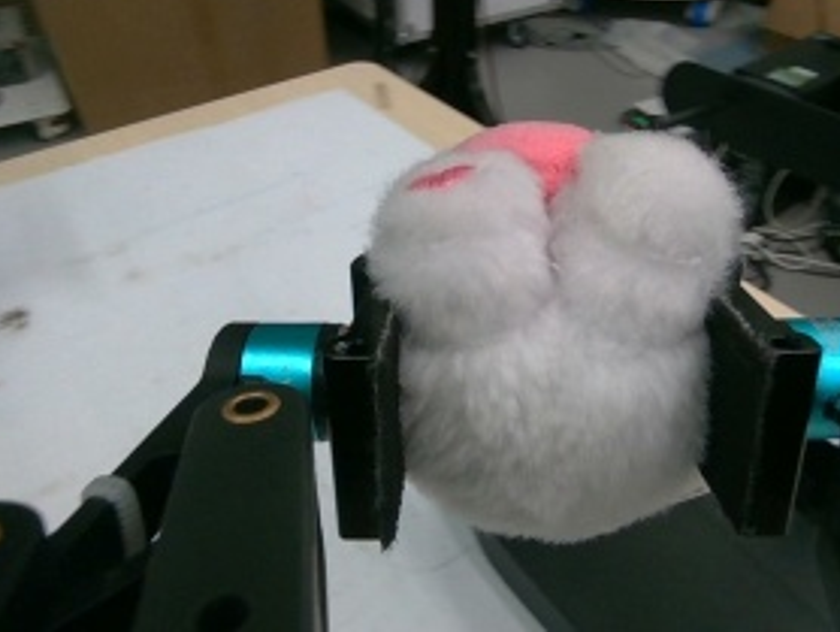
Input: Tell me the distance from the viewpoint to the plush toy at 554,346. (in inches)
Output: ~3.3 inches
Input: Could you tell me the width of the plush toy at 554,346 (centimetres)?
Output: ~4.2 centimetres
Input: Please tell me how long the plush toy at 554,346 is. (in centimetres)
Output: ~6.3 centimetres
